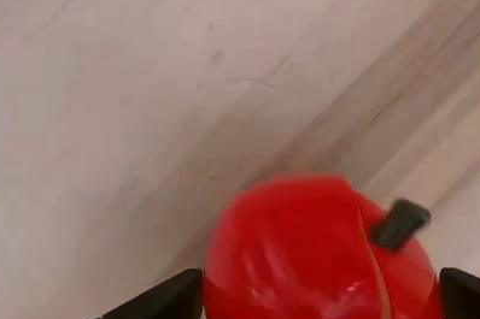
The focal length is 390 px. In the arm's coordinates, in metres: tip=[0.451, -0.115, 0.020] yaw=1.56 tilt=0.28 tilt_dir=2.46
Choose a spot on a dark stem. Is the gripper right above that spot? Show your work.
Dark stem: pixel (399, 224)
Where the gripper would land: (328, 284)
Gap right in the picture ~ 0.012 m
Gap up in the picture ~ 0.019 m
Picture right, in the arm's axes = (cos(yaw), sin(yaw)) = (cos(1.56), sin(1.56)) = (0.011, 1.000)
Picture up, in the arm's axes = (-sin(yaw), cos(yaw)) = (-1.000, 0.011)
Move = gap right * picture right + gap up * picture up = 0.012 * (0.011, 1.000) + 0.019 * (-1.000, 0.011) = (-0.019, 0.012) m
Target = tip + move = (0.451, -0.115) + (-0.019, 0.012) = (0.432, -0.103) m
Distance to move = sqrt((-0.019)**2 + 0.012**2) = 0.022 m
Lined up (within 0.02 m)? 0.022 >= 0.02, so no
